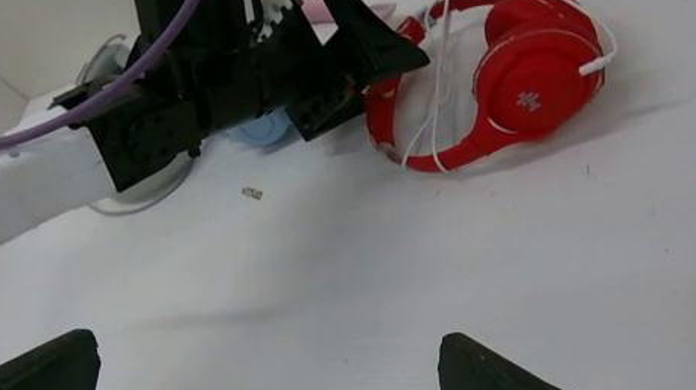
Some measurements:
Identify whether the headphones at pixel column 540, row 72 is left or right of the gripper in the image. right
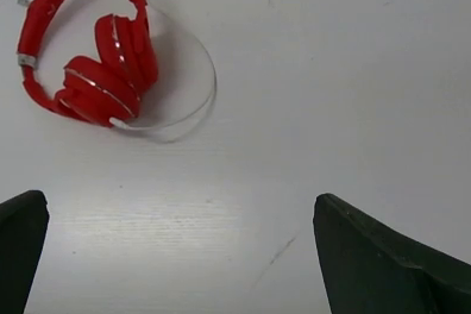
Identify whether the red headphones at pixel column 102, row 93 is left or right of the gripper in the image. left
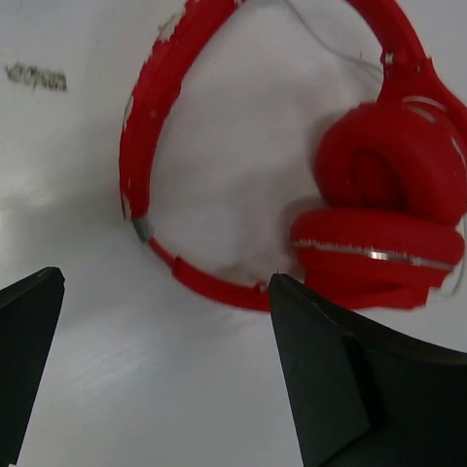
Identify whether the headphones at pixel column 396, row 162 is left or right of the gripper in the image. right
